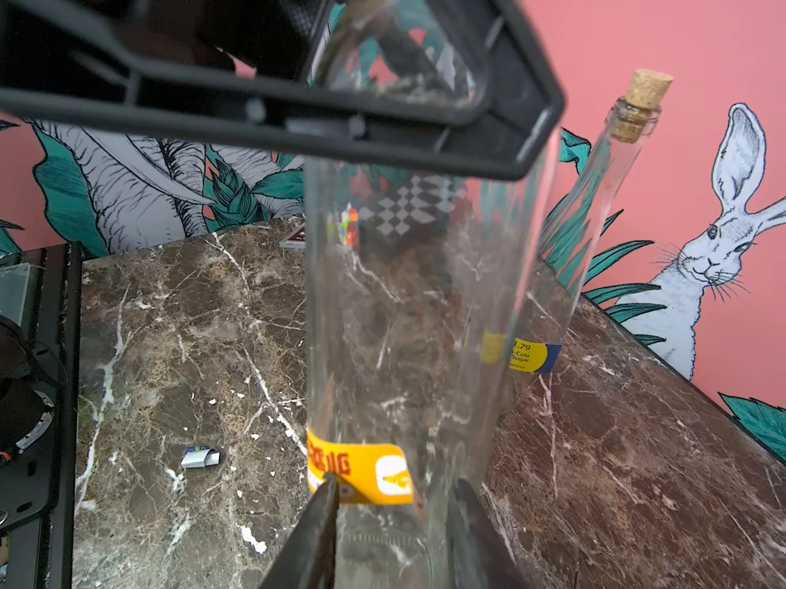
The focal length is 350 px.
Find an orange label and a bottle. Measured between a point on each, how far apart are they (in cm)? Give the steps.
Orange label: at (368, 467), depth ≈ 9.0 cm
Bottle: at (573, 222), depth ≈ 27.2 cm
Offset in the image plane ≈ 17.9 cm
Depth offset = 27.2 - 9.0 = 18.2 cm
Total distance = √(offset in the image plane² + depth offset²) = √(17.9² + 18.2²) = 25.5 cm
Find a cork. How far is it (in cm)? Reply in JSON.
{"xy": [648, 85], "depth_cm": 20.7}
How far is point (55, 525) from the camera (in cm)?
31.2
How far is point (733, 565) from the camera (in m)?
0.338
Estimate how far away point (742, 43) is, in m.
0.378
